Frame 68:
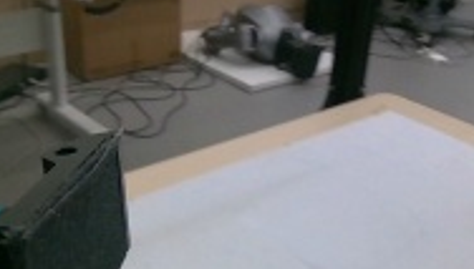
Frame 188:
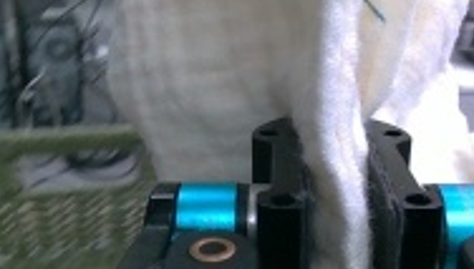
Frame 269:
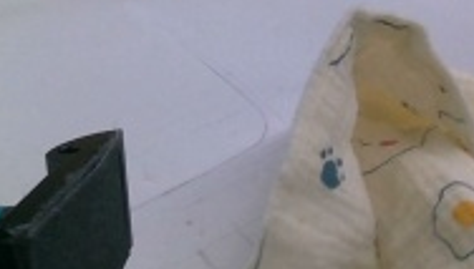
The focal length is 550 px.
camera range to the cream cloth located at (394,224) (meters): 0.19
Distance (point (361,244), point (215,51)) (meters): 0.17
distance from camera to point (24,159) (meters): 0.24
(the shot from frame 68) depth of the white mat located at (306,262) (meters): 0.45
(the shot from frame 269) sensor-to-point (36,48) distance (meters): 0.30
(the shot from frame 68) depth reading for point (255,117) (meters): 2.27
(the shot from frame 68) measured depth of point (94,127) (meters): 2.00
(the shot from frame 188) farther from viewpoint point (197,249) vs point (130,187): point (130,187)
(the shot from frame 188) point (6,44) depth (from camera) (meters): 1.50
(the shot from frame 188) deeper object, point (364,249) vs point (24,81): point (24,81)
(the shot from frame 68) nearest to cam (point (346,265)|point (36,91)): point (346,265)
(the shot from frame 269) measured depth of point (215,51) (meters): 0.33
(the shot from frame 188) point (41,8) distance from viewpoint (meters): 1.69
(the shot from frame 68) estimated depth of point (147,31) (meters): 2.62
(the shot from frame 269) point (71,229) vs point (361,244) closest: point (71,229)
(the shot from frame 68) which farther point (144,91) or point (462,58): point (462,58)
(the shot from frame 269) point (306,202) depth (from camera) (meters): 0.17
